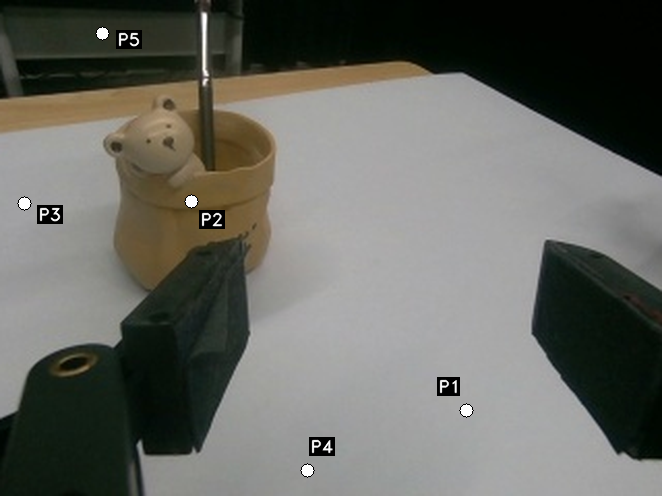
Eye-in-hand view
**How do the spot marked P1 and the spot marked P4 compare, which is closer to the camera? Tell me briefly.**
The spot marked P4 is closer to the camera.

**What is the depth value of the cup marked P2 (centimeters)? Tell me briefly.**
Approximately 21.4 cm.

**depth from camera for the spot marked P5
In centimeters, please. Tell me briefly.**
Around 150.4 cm.

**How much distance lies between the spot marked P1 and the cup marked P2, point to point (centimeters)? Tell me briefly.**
~17.3 cm

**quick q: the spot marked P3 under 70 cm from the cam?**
yes

